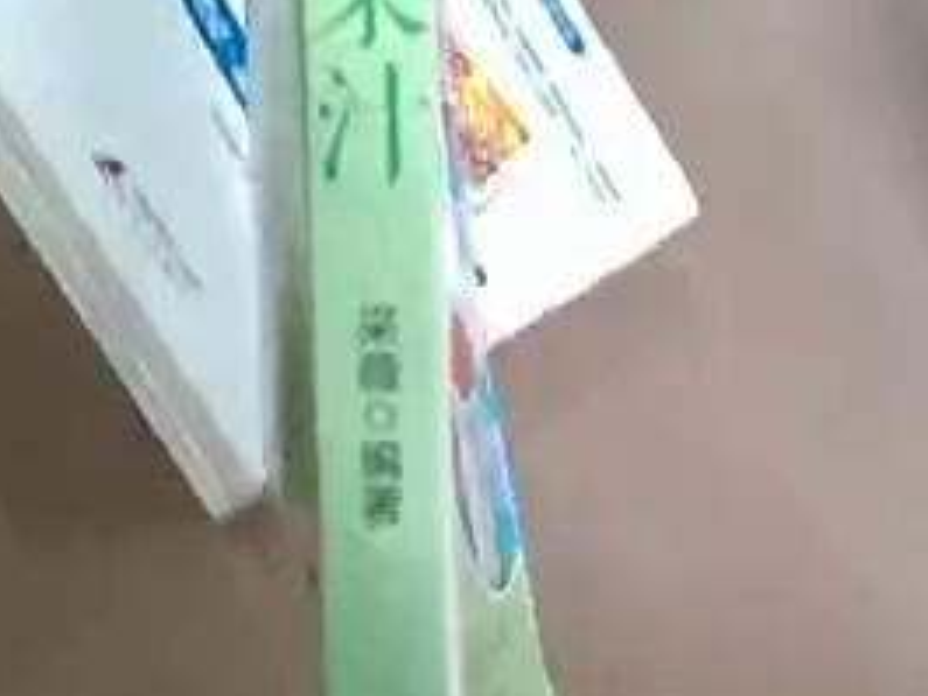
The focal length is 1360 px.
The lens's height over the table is 16.4 in.
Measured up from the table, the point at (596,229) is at 1.7 in.
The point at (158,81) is 1.6 in above the table.
